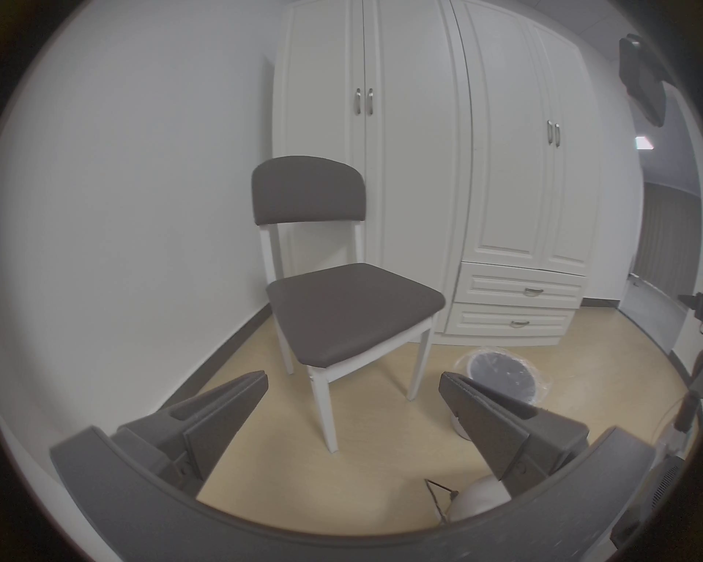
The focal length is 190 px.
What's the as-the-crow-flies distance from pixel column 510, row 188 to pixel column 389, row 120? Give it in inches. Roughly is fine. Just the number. 21
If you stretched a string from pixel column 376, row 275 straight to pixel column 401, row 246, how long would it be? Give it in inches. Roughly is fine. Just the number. 9
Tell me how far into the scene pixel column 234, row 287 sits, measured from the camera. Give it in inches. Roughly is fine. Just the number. 33
